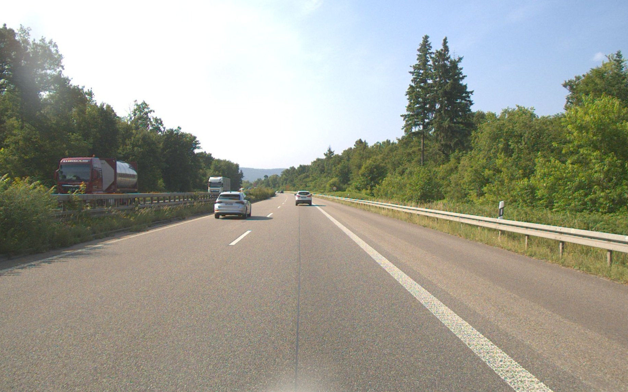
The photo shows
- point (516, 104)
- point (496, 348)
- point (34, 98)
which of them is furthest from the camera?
point (34, 98)

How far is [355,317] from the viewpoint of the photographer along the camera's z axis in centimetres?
684

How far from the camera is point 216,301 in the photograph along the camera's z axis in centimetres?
787

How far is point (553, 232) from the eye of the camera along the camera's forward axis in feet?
43.7

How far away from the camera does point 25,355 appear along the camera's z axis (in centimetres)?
523

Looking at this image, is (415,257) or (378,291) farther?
(415,257)

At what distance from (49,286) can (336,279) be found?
4810mm

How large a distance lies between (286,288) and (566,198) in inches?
556

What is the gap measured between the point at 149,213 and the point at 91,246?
918 centimetres

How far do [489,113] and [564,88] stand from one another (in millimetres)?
23933

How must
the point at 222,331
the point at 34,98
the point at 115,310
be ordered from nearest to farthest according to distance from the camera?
the point at 222,331 < the point at 115,310 < the point at 34,98

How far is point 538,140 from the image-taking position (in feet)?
146

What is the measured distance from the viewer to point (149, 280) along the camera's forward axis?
9.81m

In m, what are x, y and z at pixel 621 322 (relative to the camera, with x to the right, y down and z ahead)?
(3.78, 1.48, 6.75)

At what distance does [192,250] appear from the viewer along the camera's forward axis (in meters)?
14.5

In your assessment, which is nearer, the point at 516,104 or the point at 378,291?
the point at 378,291

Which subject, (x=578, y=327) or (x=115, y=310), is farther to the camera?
(x=115, y=310)

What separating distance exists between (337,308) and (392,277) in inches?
123

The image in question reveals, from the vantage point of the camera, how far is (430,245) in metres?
16.6

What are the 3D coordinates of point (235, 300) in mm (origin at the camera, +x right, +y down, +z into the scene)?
(-1141, 1449, 7979)

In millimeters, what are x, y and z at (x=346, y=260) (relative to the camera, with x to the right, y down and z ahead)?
(754, 1424, 12690)

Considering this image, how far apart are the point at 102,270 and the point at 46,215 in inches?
237

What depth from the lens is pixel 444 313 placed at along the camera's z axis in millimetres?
7154
